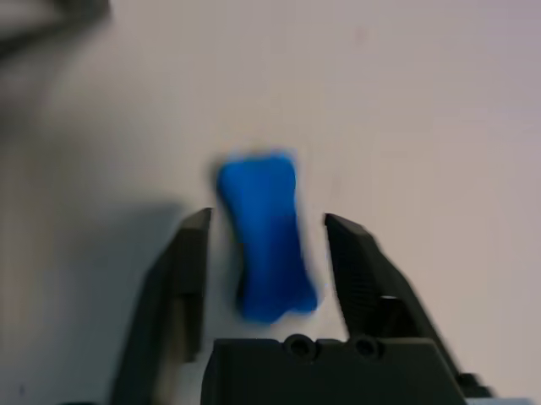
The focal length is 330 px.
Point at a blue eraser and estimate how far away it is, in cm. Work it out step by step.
Position in the image: (265, 237)
Edge pixels: (252, 156), (279, 317)
Span in pixels = sqrt((279 - 252)^2 + (317 - 156)^2) = 163 px
Physical span: about 7.9 cm
Depth = focal length * physical span / span in pixels = 330 * 7.9 / 163 = 16.0 cm
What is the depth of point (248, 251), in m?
0.159
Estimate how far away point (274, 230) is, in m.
0.161
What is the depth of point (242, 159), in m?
0.164
